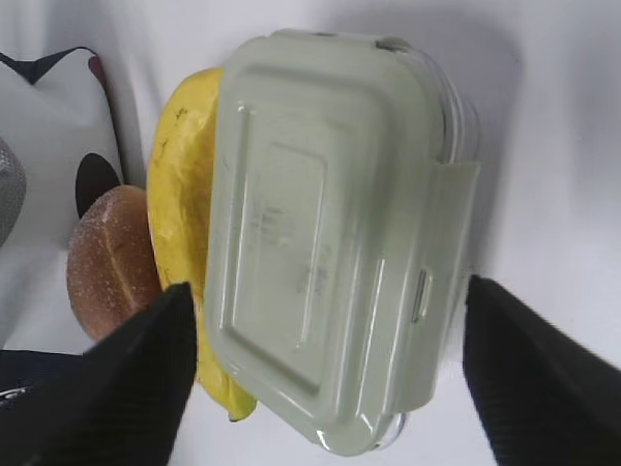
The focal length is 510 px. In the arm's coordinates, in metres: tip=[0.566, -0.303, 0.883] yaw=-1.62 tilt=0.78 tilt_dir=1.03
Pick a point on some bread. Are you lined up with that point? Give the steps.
Bread: pixel (111, 269)
Spot straight below the gripper: (438, 276)
Error right in the picture ≈ -0.209 m
Error up in the picture ≈ -0.024 m
Picture right, in the arm's axes = (cos(yaw), sin(yaw)) = (cos(-1.62), sin(-1.62)) = (-0.049, -0.999)
Picture up, in the arm's axes = (-sin(yaw), cos(yaw)) = (0.999, -0.049)
Move = error right * picture right + error up * picture up = -0.209 * (-0.049, -0.999) + (-0.024) * (0.999, -0.049) = (-0.014, 0.210) m
New position = tip + move = (0.566, -0.303) + (-0.014, 0.210) = (0.552, -0.093) m
Length of the move = sqrt((-0.014)^2 + 0.210^2) = 0.210 m
Lined up (within 0.02 m)? 0.210 >= 0.02, so no
